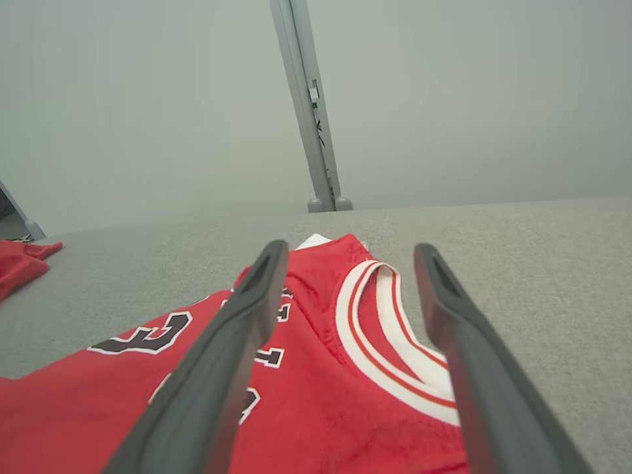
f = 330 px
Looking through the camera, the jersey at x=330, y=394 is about 193 mm away.
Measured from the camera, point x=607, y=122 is 525 mm away.
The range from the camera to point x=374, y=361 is 205 mm.
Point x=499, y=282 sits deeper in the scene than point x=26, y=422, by 47 mm.
